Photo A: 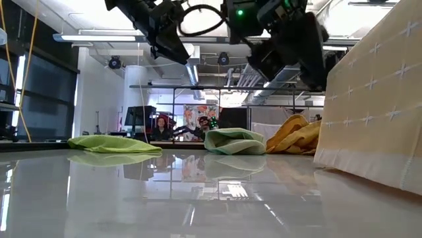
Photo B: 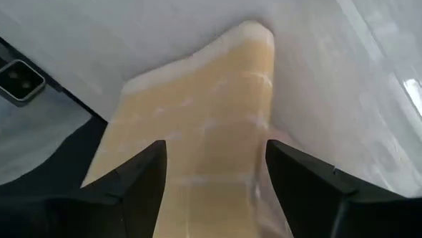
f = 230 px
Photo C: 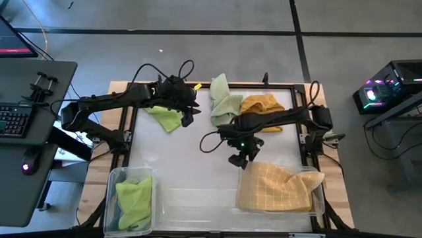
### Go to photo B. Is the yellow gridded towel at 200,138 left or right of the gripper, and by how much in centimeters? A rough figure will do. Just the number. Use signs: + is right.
-1

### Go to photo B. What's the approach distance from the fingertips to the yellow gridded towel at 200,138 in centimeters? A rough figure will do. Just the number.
4

